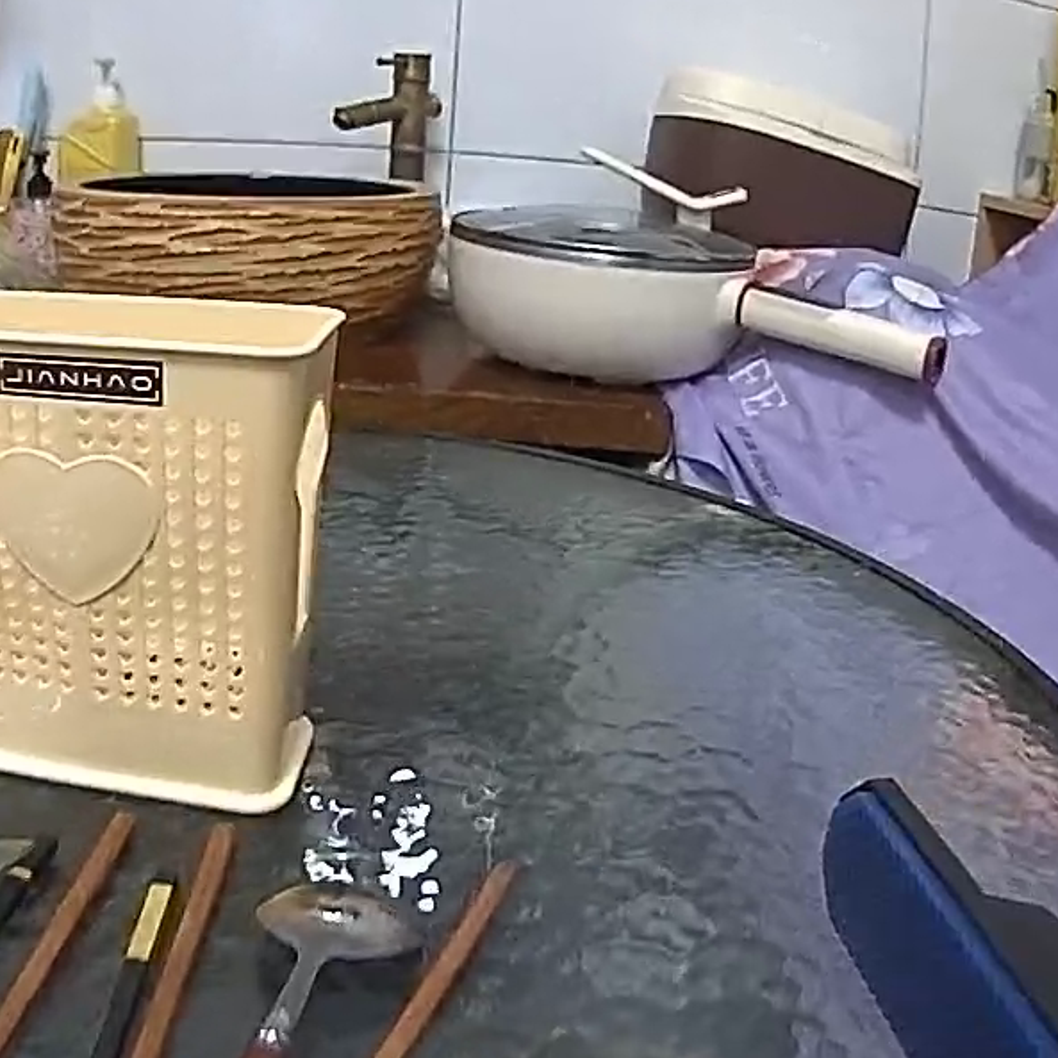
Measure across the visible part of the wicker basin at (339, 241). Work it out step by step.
Real size ≈ 35.3 cm
Edges: (53, 223), (432, 257)
Apparent size = √((432 - 53)² + (257 - 223)²) = 381 px
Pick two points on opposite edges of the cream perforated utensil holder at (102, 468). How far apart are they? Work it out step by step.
Real size ≈ 17.0 cm
Edges: (71, 782), (106, 295)
Apparent size = √((106 - 71)² + (782 - 295)²) = 488 px
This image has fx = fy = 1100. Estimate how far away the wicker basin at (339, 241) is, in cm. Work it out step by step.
Depth = focal length × real size / apparent size = 1100 × 35.3 / 381 = 101.9 cm
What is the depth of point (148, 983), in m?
0.271
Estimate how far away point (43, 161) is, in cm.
120.3
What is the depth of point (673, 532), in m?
0.628
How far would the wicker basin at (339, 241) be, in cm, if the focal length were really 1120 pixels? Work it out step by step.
Depth = focal length × real size / apparent size = 1120 × 35.3 / 381 = 103.8 cm
